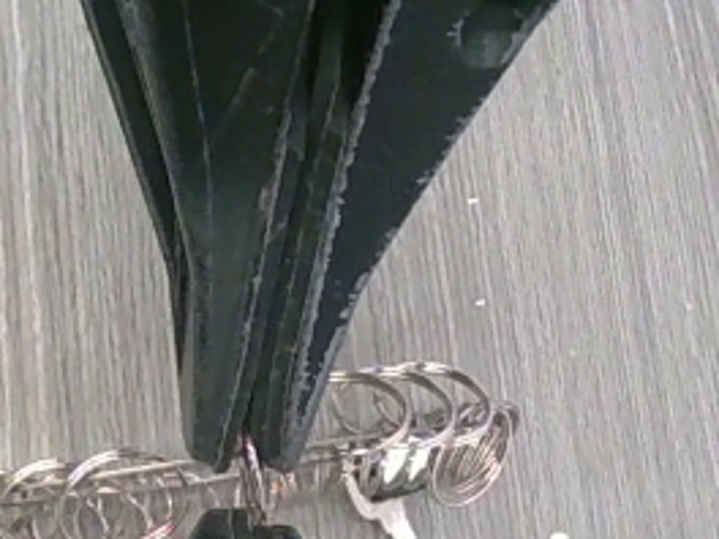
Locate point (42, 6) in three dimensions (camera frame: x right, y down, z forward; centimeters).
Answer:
(-9.8, -8.1, 33.4)

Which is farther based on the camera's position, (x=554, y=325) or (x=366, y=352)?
(x=554, y=325)

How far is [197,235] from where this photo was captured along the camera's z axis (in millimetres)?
124

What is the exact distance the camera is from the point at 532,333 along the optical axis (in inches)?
14.06

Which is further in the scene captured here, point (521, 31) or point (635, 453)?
point (635, 453)

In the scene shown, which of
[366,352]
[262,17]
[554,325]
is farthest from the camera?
[554,325]

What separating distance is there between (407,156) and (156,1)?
33 millimetres

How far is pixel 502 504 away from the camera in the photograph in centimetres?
33.7

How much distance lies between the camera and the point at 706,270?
38.5 centimetres

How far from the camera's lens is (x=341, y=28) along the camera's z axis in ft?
0.365

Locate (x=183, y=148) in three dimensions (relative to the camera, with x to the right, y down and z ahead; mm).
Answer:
(-19, -13, 115)

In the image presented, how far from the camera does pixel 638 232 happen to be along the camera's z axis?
1.248 feet

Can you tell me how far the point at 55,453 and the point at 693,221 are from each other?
233 millimetres

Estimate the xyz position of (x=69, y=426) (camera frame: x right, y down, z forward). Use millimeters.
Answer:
(-84, 45, 302)

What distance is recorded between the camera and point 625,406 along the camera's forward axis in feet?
1.183

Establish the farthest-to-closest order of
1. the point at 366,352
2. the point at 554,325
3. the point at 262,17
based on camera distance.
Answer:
the point at 554,325 > the point at 366,352 > the point at 262,17

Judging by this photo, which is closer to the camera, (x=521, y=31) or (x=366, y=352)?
(x=521, y=31)

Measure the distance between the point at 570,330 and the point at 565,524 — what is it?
0.064m

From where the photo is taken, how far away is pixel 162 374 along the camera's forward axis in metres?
0.315

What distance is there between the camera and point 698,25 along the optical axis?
412 mm

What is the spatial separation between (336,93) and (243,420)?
0.054 m

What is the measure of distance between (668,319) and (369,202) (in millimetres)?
272

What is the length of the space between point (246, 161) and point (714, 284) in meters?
0.300
